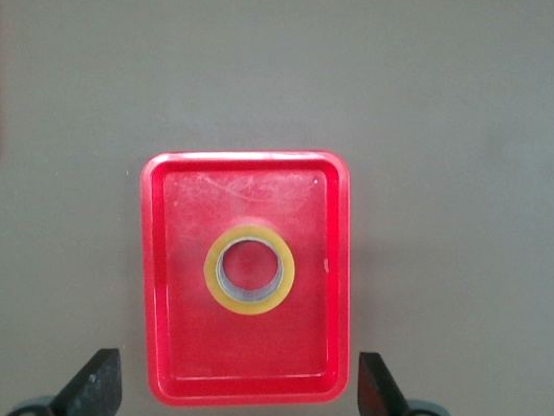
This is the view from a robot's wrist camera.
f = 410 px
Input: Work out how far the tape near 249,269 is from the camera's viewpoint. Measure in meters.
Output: The camera is separated from the tape near 249,269 by 0.55m.
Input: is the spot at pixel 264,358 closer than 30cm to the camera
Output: no
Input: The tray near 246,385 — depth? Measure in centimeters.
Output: Measured from the camera, the tray near 246,385 is 54cm away.
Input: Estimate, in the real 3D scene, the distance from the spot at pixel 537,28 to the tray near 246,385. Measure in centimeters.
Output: The segment joining the spot at pixel 537,28 and the tray near 246,385 has a length of 62cm.
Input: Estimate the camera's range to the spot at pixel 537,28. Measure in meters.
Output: The z-distance from the camera to the spot at pixel 537,28 is 0.55m.
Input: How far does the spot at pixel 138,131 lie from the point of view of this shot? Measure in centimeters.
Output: The distance between the lens and the spot at pixel 138,131 is 53cm.
